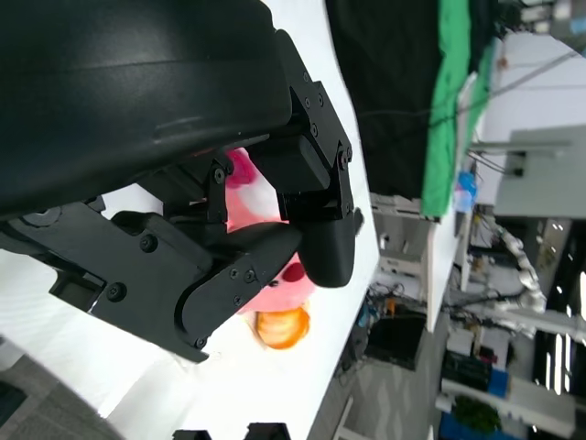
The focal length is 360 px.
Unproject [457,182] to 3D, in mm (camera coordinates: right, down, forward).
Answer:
(622, -146, 1413)

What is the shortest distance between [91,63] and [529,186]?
1.572 meters

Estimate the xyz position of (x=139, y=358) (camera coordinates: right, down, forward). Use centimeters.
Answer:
(-13.6, 11.9, 30.8)

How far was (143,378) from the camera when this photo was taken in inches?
12.36

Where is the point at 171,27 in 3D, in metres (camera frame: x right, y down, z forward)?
(-0.022, -0.034, 0.063)

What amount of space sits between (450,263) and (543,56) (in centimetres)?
97.4

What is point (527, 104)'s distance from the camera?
1.823m

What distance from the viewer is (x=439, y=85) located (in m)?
0.817

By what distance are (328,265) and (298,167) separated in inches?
1.79

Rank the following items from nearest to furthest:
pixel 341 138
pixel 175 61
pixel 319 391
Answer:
pixel 175 61 < pixel 341 138 < pixel 319 391

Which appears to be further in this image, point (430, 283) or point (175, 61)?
point (430, 283)

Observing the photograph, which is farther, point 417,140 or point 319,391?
point 417,140

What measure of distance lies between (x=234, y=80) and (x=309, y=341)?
0.581 meters

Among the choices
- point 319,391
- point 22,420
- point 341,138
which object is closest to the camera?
point 341,138

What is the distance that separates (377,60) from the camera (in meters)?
0.832

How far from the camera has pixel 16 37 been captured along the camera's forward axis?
5.0 centimetres

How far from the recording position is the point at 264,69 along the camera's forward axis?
8.4 centimetres

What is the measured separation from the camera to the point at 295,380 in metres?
0.580

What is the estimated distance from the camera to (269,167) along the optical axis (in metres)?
0.129

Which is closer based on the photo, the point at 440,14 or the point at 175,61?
the point at 175,61

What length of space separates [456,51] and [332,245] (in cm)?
87.2

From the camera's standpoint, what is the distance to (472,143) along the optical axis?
1.498m

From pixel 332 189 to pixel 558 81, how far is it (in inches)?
82.14
